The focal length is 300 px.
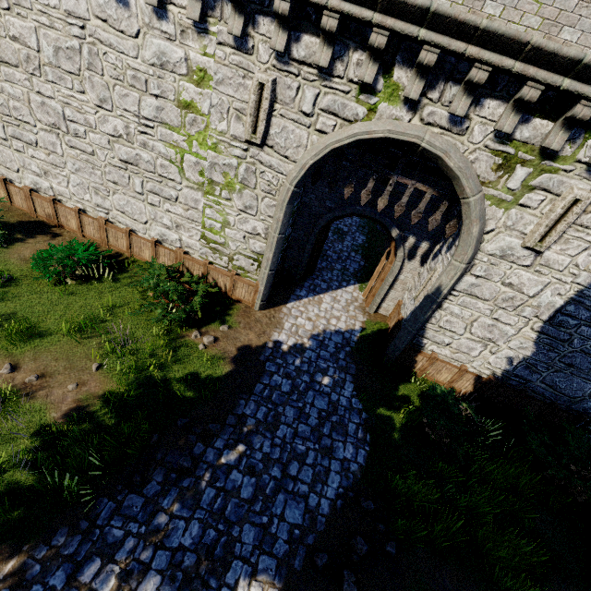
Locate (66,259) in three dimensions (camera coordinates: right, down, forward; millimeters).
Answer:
(-6828, -1090, 8828)

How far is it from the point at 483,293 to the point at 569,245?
2.07 m

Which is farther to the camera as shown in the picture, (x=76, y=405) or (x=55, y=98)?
(x=55, y=98)

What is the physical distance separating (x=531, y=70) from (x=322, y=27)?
3903mm

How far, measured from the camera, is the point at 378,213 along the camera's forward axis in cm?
1004

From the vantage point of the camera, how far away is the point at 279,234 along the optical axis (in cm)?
866

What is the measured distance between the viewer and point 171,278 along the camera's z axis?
930 centimetres

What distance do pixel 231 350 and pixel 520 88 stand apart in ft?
29.5

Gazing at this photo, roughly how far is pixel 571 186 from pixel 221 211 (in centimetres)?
861

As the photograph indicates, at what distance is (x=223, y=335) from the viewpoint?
930 cm

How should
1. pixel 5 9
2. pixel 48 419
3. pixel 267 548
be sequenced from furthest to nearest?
pixel 5 9 → pixel 48 419 → pixel 267 548

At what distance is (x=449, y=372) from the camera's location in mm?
9844

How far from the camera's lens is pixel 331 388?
8898 mm

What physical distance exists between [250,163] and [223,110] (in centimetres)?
136

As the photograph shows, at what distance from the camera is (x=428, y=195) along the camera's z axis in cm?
775

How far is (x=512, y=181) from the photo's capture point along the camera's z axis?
6590 millimetres

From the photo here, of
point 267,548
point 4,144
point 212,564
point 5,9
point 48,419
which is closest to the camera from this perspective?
point 212,564

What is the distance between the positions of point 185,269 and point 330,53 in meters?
7.59

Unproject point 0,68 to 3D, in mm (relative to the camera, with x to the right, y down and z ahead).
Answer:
(-8456, -6497, 8469)

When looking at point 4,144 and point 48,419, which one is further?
point 4,144

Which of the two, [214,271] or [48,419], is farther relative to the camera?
[214,271]

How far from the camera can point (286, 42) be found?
6258mm

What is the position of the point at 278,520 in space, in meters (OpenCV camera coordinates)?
(-0.35, 4.60, 6.05)
